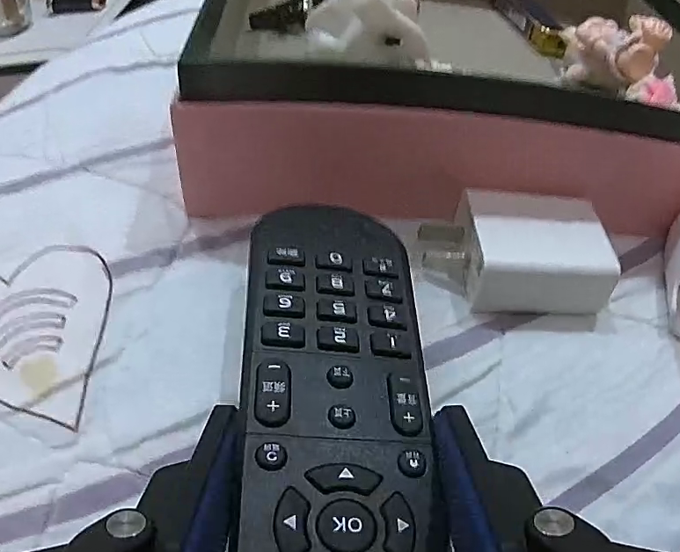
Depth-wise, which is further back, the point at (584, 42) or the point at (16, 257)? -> The point at (584, 42).
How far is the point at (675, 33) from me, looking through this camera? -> About 10.9 in.
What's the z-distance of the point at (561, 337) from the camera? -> About 6.4 in.
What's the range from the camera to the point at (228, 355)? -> About 5.8 in.
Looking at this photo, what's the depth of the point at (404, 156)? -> About 6.7 in.
